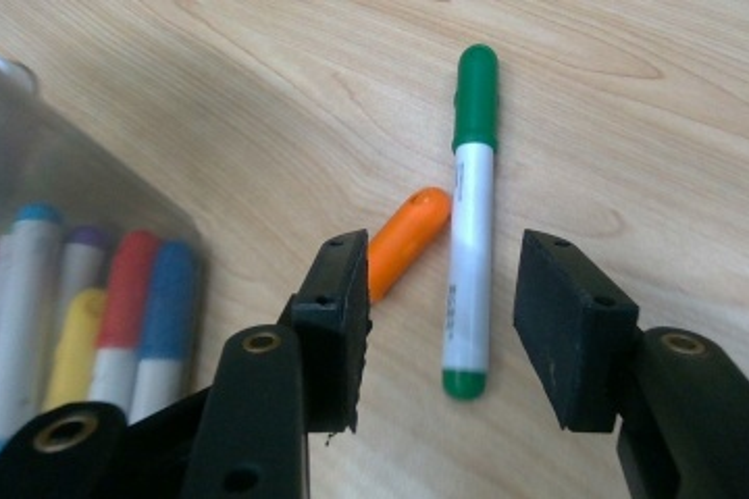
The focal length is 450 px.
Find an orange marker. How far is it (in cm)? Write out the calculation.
Position in the image: (408, 242)
Endpoints: (385, 225), (419, 255)
Size in pixels = √((419 - 385)² + (255 - 225)²) = 45 px
Real size ≈ 1.7 cm
Depth = focal length · real size / size in pixels = 450 · 1.7 / 45 = 17.0 cm
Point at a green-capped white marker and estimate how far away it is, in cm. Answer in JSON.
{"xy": [471, 223], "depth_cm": 15.8}
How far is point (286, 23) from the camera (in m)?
0.225
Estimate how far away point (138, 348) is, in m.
0.165
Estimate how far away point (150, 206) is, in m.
0.191
